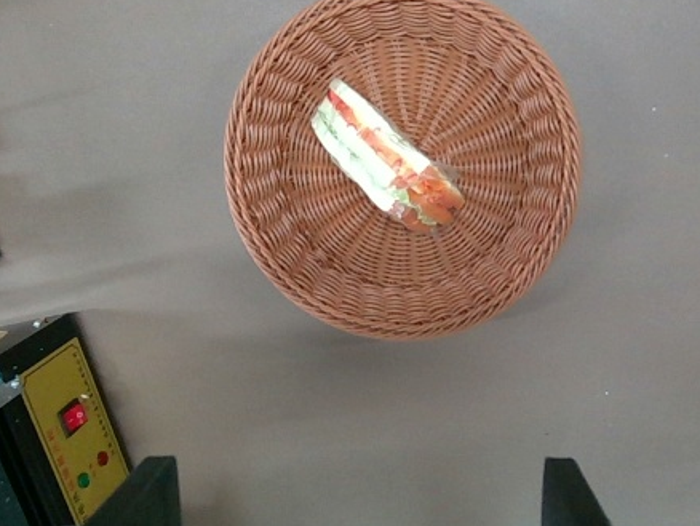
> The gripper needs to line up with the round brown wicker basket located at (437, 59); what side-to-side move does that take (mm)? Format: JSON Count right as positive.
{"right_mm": 36}
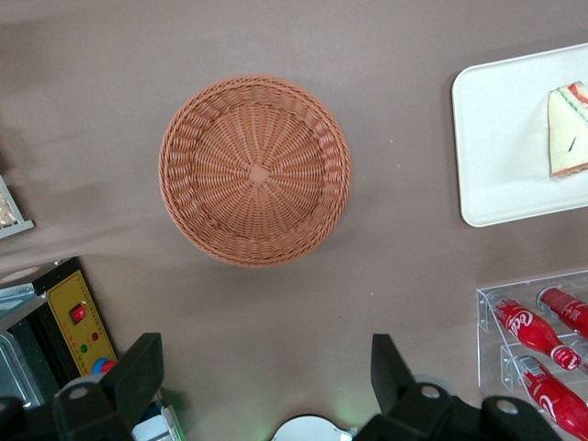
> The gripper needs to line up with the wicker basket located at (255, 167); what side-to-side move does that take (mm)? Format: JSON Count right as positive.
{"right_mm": -51}
